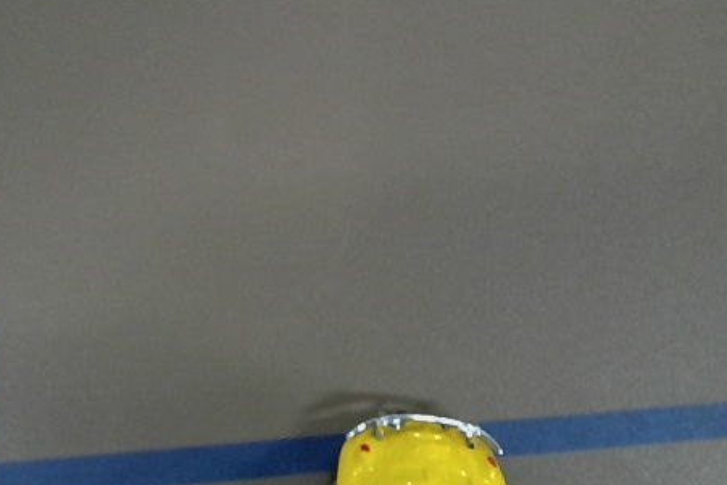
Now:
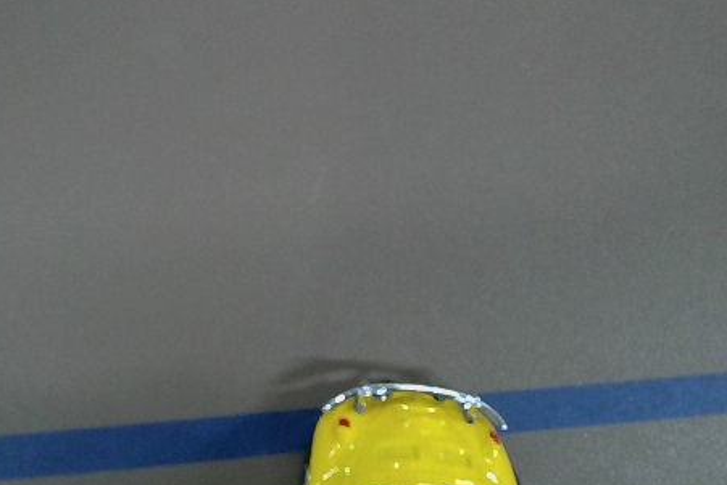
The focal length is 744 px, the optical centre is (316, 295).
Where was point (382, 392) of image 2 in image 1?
[397, 422]
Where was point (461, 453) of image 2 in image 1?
[463, 475]
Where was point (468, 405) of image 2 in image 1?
[469, 433]
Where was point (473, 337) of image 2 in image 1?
[474, 375]
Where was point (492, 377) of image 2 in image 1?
[491, 409]
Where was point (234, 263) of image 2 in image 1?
[271, 311]
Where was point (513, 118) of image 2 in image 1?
[508, 188]
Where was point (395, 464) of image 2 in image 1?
[408, 484]
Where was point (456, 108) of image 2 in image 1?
[460, 180]
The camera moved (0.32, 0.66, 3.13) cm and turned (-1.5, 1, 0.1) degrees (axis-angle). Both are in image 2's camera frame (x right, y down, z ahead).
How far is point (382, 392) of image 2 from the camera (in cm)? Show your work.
Same point in image 1: (397, 422)
Lens distortion: small
With the camera's turn undone = (397, 422) rotated by (1.5, -1, -0.1) degrees = (384, 402)
Disparity in y = 402 − 392 = 10 px
Pixels from centre = 402 − 295 = 107 px
Depth = (focal length × move down − pixels from centre × move ahead) ÷ disparity = (744 × 0.66 − 107 × 3.13) ÷ 10 = (491.04 − 334.91) ÷ 10 = 156.13 ÷ 10 = 15.6 cm
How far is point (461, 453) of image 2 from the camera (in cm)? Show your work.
Same point in image 1: (463, 475)
Lens distortion: small
With the camera's turn undone = (463, 475) rotated by (1.5, -1, -0.1) degrees = (449, 454)
Disparity in x = 449 − 461 = -12 px
Pixels from centre = 449 − 316 = 133 px
Depth = (focal length × move right − pixels from centre × move ahead) ÷ disparity = (744 × 0.32 − 133 × 3.13) ÷ (-12) = (238.08 − 416.29) ÷ (-12) = -178.21 ÷ (-12) = 14.9 cm
